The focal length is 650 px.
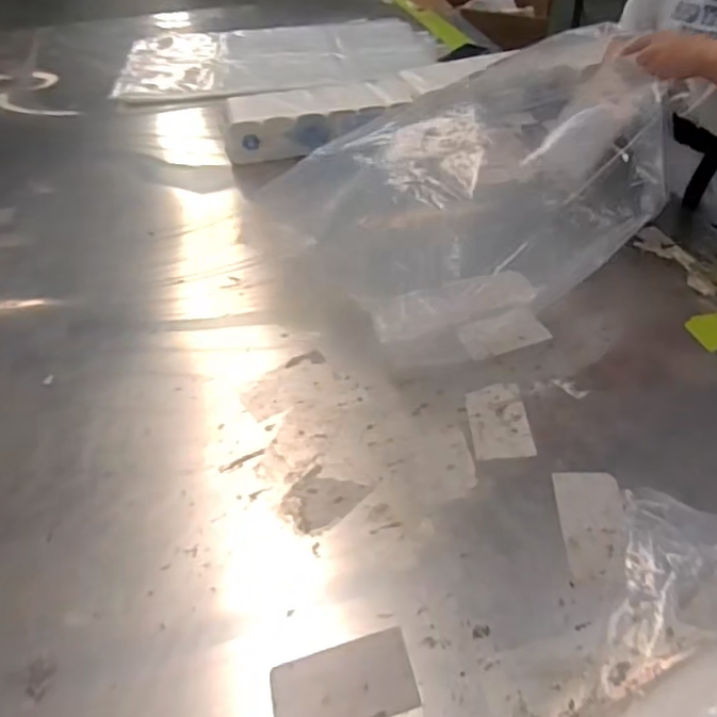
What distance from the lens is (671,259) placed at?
1.03 m

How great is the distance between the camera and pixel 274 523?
75.7 cm

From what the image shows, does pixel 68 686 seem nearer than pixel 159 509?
Yes

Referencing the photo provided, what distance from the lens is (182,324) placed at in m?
1.01

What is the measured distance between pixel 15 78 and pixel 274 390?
4.234 ft

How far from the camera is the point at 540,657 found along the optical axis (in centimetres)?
62.7

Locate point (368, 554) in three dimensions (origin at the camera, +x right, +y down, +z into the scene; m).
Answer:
(0.014, 0.206, 0.717)

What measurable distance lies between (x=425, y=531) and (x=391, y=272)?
0.43m

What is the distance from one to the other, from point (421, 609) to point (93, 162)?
57.30 inches

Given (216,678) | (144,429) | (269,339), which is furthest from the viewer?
(269,339)

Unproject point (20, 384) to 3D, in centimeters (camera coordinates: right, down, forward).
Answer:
(-45.9, 3.1, 95.5)

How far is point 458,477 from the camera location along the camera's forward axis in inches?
30.44

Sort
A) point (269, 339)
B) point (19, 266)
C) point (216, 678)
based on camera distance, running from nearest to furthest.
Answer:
point (216, 678) → point (269, 339) → point (19, 266)

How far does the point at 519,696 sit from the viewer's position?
0.61m

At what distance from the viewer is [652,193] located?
916mm

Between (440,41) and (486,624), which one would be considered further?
(440,41)

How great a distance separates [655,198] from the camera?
924 millimetres

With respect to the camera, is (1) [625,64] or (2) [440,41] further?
(2) [440,41]

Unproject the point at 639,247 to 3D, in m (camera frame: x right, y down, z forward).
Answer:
(0.479, -0.188, 1.052)

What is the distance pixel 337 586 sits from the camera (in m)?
0.70

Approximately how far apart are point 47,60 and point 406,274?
141.6 centimetres

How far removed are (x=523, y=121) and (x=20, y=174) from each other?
1.20 meters

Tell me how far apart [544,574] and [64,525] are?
53.6 centimetres
